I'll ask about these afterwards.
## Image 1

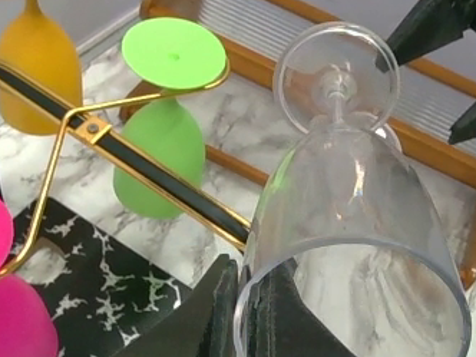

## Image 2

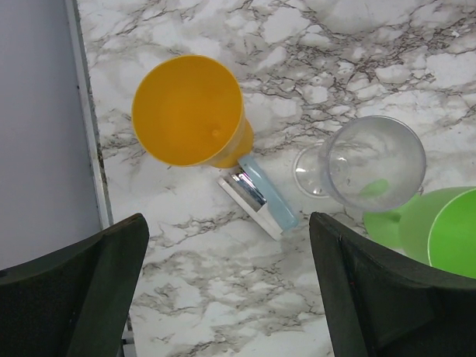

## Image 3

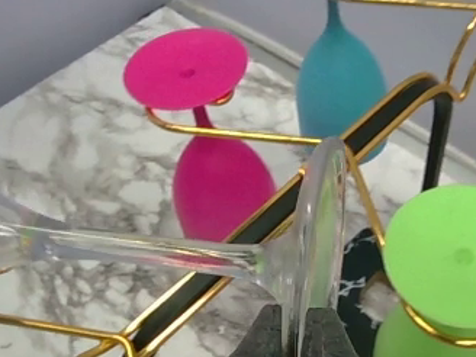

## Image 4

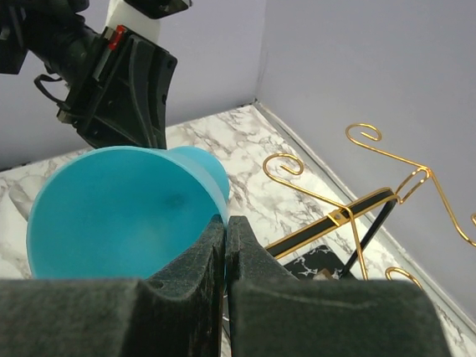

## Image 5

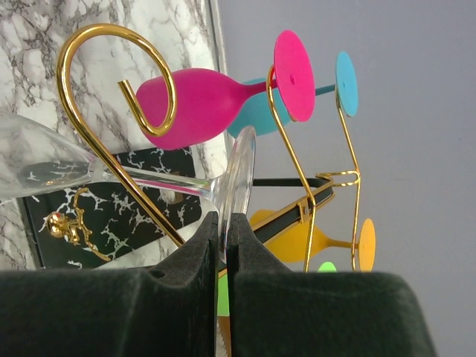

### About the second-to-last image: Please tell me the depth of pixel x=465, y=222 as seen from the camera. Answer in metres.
About 0.565m.

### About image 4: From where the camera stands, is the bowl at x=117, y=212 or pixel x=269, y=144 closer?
The bowl at x=117, y=212 is closer.

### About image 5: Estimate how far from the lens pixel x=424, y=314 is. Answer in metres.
Estimated at 0.509m.

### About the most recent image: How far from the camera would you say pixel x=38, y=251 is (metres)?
That's 0.322m.

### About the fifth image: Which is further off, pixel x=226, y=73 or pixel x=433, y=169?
That would be pixel x=226, y=73.

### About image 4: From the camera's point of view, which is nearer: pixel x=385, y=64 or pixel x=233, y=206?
Pixel x=385, y=64 sits closer.

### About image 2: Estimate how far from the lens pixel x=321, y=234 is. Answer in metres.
Maybe 0.129m.

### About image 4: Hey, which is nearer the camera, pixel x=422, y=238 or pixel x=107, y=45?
Pixel x=107, y=45 is the nearer one.

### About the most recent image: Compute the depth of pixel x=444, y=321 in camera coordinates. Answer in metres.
Estimated at 0.494m.

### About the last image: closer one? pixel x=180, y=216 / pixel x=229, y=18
Closer: pixel x=180, y=216

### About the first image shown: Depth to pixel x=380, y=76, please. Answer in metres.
0.201m from the camera.

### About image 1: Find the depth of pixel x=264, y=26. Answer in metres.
0.724m from the camera.

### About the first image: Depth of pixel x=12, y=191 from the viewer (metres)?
It's roughly 0.666m from the lens.

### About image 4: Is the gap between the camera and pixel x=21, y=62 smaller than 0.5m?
Yes.

